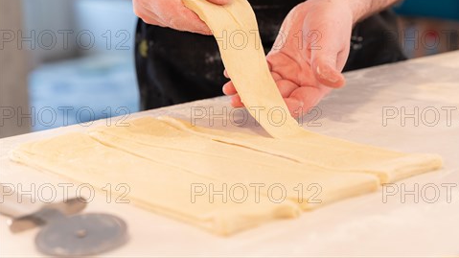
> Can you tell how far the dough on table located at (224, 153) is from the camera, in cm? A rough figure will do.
Looks like 145 cm.
